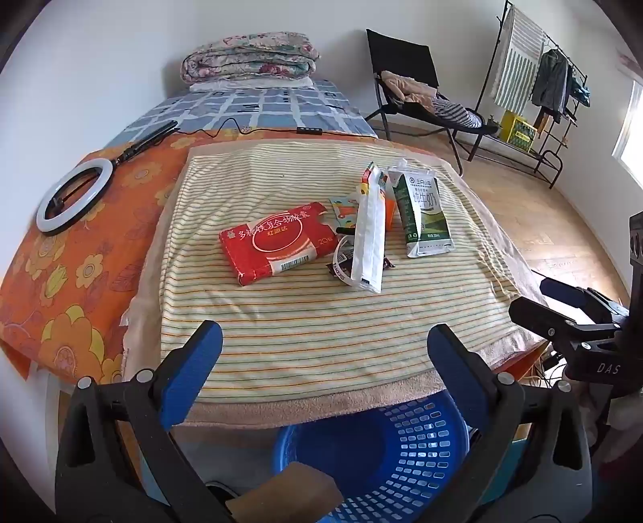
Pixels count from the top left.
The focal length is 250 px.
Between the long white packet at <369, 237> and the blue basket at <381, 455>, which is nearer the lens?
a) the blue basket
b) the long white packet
b) the long white packet
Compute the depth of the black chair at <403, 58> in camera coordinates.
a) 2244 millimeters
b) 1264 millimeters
b) 1264 millimeters
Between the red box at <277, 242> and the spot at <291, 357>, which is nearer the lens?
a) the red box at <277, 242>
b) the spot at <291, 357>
b) the spot at <291, 357>
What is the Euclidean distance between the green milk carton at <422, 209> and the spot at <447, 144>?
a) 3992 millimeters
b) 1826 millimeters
b) 1826 millimeters
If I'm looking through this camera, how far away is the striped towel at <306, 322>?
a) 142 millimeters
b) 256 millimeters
b) 256 millimeters
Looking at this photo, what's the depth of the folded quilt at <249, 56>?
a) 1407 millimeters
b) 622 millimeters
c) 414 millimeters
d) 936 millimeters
d) 936 millimeters
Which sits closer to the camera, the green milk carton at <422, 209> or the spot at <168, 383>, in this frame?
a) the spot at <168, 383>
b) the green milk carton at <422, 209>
a) the spot at <168, 383>
